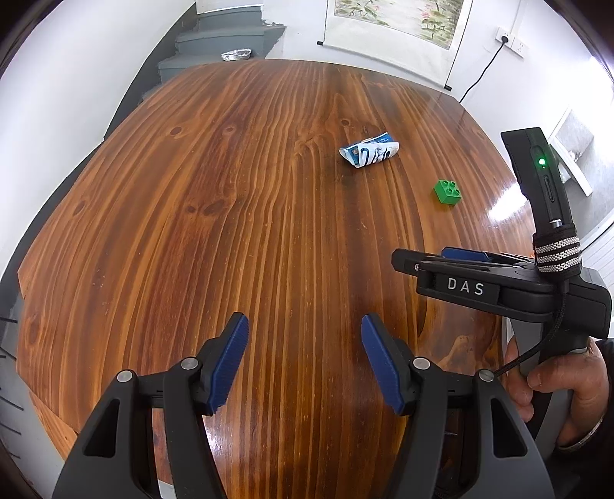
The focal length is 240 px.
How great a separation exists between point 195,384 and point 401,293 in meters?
0.212

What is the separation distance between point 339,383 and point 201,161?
32.6cm

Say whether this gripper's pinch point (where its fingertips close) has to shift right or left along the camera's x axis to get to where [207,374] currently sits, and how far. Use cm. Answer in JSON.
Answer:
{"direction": "left", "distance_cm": 3.3}

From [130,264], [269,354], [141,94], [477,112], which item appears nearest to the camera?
[269,354]

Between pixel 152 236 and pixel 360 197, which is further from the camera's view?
pixel 360 197

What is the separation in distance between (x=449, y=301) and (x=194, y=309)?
209mm

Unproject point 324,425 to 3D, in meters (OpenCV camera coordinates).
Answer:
(0.019, 0.145, 0.166)

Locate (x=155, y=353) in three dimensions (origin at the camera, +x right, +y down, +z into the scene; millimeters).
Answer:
(-141, 93, 181)

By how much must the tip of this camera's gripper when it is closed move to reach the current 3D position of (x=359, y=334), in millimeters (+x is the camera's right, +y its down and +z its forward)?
(53, 37, 75)

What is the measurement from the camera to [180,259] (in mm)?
227

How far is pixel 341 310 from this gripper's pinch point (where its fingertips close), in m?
0.094

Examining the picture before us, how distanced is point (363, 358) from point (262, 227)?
0.549 feet

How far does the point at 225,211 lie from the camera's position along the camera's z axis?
0.259m

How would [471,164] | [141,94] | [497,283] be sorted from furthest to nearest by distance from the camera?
[141,94] > [471,164] > [497,283]

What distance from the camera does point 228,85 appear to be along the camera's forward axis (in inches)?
17.07

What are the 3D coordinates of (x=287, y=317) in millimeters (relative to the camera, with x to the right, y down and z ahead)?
(-13, 55, 209)

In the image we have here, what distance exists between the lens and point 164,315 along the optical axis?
199 mm

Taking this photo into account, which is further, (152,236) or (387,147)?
(387,147)

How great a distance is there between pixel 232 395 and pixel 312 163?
289mm

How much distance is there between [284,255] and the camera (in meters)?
0.237

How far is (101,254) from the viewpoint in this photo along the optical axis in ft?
0.726

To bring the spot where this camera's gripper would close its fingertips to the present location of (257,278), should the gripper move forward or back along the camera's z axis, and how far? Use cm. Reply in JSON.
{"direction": "forward", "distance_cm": 9.4}

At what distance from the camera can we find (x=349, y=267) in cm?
23.6

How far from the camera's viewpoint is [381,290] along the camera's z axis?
0.744 feet

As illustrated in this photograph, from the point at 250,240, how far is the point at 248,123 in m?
0.235

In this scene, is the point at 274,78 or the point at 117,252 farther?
the point at 274,78

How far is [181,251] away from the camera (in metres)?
0.232
